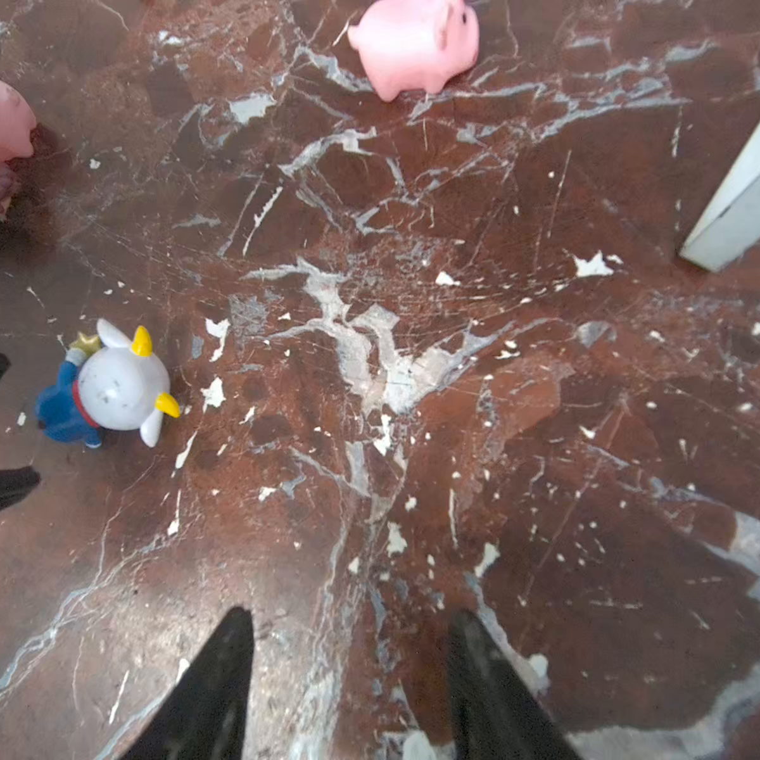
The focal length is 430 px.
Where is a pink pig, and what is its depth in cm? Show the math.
Position in the image: (412, 38)
Opposite edges: (360, 54), (478, 35)
Size in the image = √((478 - 360)² + (54 - 35)²) = 120 px
Physical size ≈ 4.5 cm
Depth = focal length × physical size / size in the image = 430 × 4.5 / 120 = 16.1 cm
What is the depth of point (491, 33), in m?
0.181
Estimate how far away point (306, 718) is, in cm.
13.1
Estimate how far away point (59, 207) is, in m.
0.199
